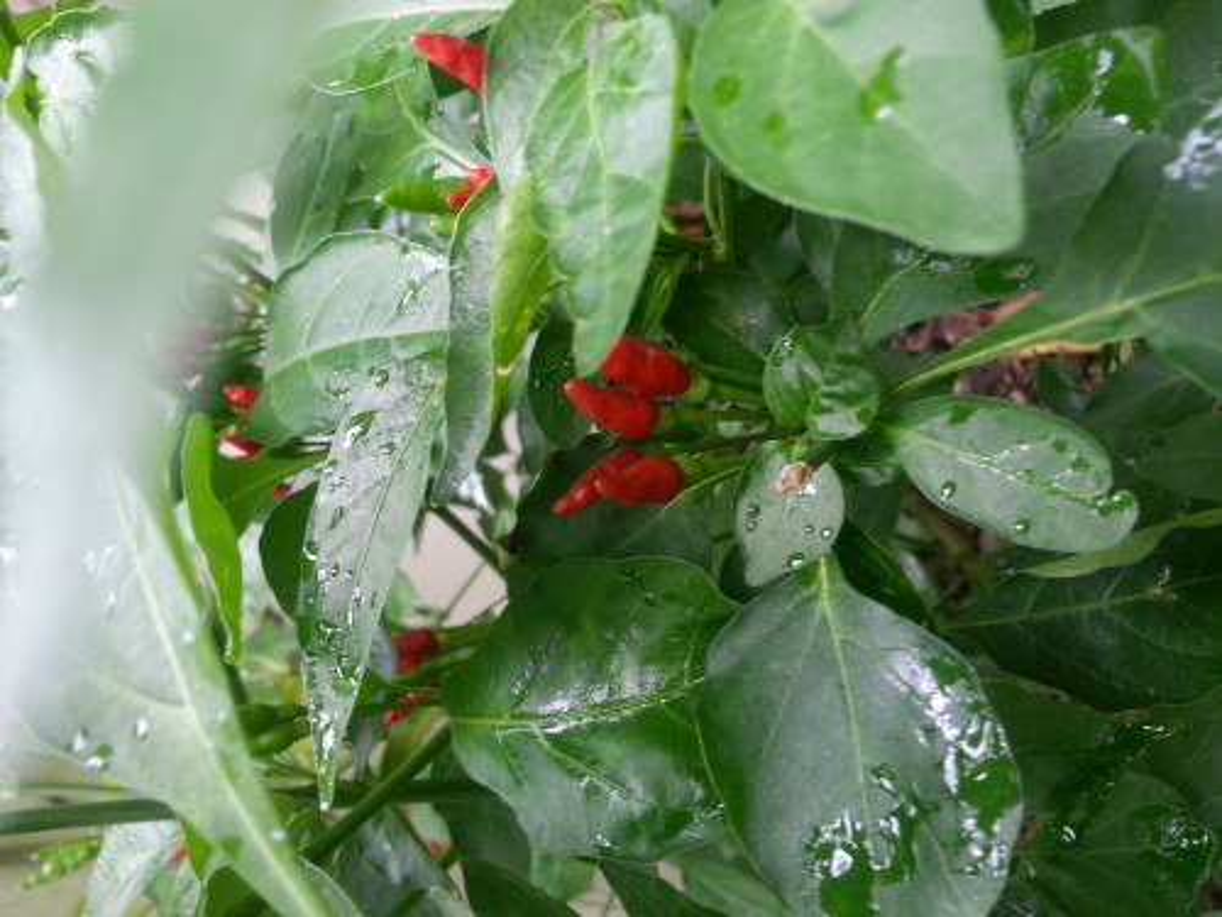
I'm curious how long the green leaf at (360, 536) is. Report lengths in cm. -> I'd guess 8.6 centimeters.
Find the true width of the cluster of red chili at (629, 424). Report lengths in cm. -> 2.6 centimeters wide.
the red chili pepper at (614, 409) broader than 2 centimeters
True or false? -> false
